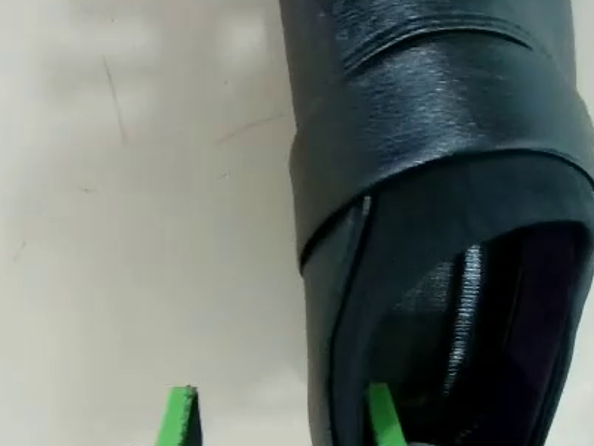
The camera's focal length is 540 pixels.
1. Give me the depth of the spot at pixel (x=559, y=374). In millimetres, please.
115 mm
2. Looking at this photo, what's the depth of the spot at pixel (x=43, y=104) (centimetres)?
15.6 cm
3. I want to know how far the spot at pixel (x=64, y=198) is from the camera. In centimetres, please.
16.8 cm
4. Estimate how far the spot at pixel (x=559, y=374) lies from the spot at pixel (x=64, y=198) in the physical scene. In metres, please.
0.158 m
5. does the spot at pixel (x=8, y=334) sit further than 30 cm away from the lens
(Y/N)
N
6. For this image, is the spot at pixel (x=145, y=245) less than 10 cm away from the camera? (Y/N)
N
